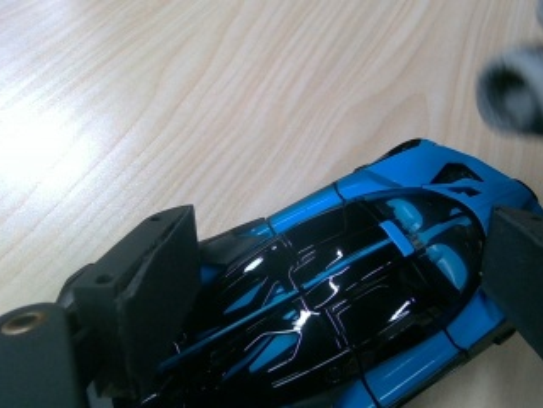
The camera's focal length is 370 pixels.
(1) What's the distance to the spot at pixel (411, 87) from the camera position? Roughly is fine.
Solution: 18 centimetres
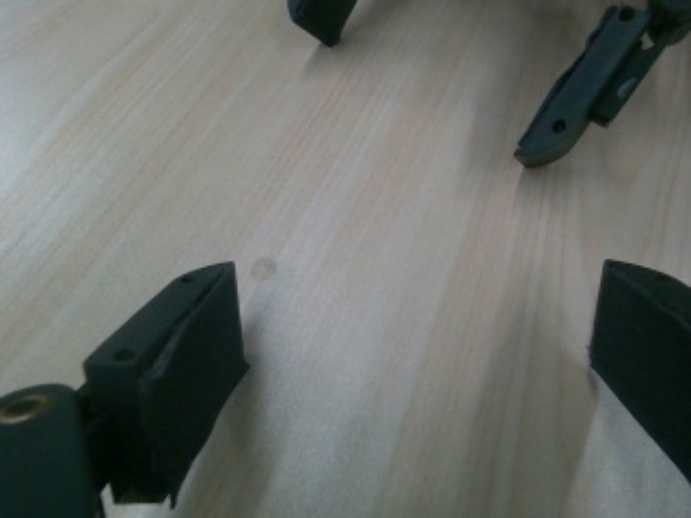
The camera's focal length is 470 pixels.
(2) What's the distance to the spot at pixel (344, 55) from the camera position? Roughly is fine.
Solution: 16 centimetres
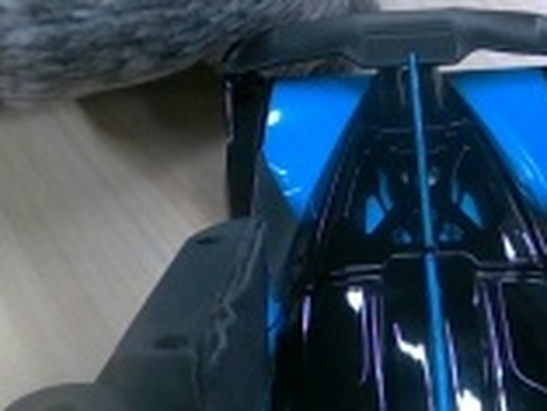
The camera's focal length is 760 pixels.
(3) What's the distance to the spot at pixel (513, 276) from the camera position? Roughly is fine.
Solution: 9 centimetres
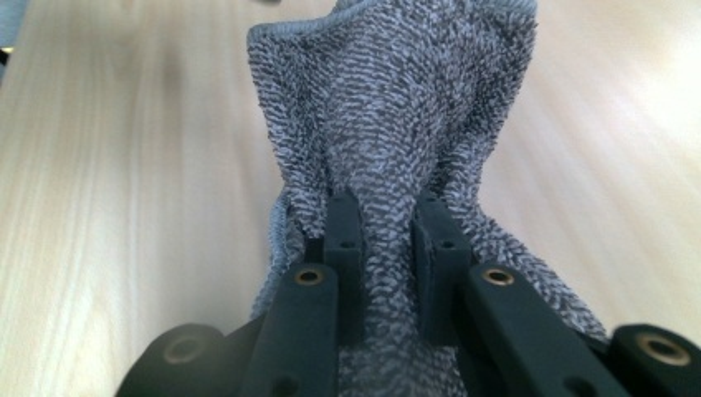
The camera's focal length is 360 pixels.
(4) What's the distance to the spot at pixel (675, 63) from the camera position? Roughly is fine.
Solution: 23 centimetres
